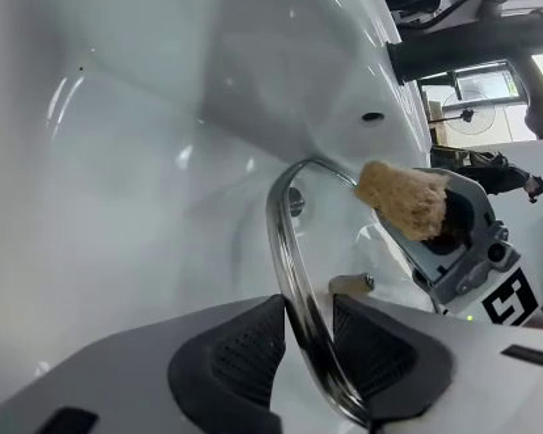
[INFO] the spot at pixel (440, 214) camera distance: 10.6 cm.
[INFO] dist the spot at pixel (361, 54) to the spot at pixel (227, 220): 16.0 cm.
[INFO] the spot at pixel (441, 93) vs the spot at pixel (169, 197) nearer: The spot at pixel (169, 197).
[INFO] the spot at pixel (227, 220)-the spot at pixel (361, 54) closer to camera: The spot at pixel (361, 54).
[INFO] greater camera distance (the spot at pixel (354, 116), the spot at pixel (487, 133)): The spot at pixel (487, 133).
